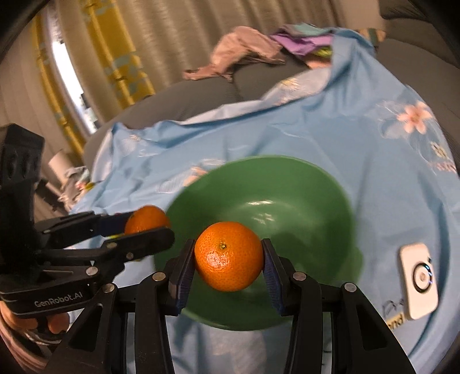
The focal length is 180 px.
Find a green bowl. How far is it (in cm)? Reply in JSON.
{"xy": [288, 200], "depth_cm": 24.2}
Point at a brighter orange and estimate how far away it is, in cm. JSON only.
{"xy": [229, 253], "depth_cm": 9.3}
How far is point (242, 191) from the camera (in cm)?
26.1
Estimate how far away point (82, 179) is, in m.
0.675
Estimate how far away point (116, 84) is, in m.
0.751
